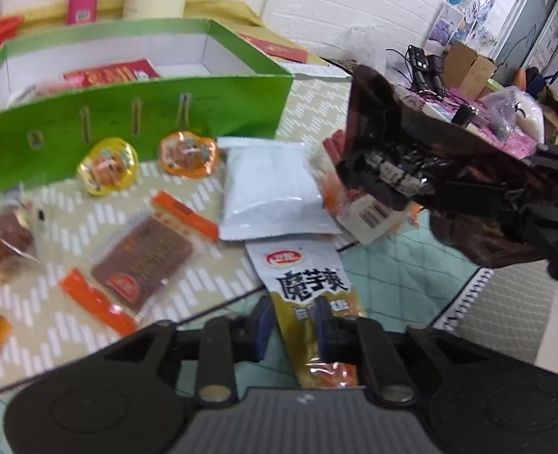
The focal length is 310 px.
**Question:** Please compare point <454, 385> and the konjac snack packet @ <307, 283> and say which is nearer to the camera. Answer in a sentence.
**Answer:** In the depth comparison of point <454, 385> and the konjac snack packet @ <307, 283>, the closer one is point <454, 385>.

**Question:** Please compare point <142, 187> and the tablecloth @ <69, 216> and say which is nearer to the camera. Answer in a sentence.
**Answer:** In the depth comparison of point <142, 187> and the tablecloth @ <69, 216>, the closer one is the tablecloth @ <69, 216>.

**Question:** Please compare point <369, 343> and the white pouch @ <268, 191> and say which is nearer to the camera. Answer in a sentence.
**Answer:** In the depth comparison of point <369, 343> and the white pouch @ <268, 191>, the closer one is point <369, 343>.

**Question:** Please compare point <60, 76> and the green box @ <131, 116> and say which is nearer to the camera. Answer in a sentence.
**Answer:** In the depth comparison of point <60, 76> and the green box @ <131, 116>, the closer one is the green box @ <131, 116>.

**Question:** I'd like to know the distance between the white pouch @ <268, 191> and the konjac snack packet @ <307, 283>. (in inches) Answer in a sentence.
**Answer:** A straight line from the white pouch @ <268, 191> to the konjac snack packet @ <307, 283> would be 2.5 inches long.

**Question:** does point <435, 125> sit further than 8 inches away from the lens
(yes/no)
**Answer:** No

